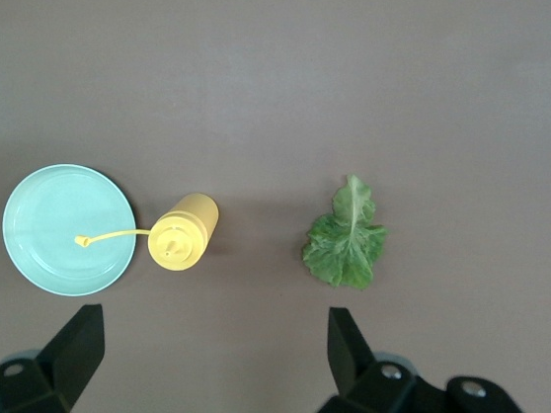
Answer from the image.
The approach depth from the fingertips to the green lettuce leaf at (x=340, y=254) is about 39.0 centimetres.
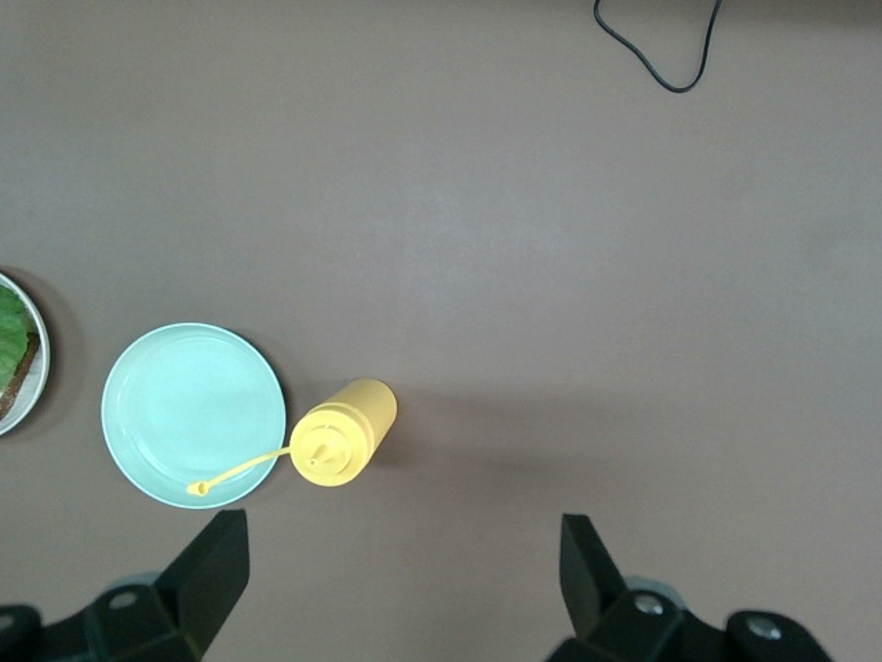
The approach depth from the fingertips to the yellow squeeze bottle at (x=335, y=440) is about 23.6 centimetres.
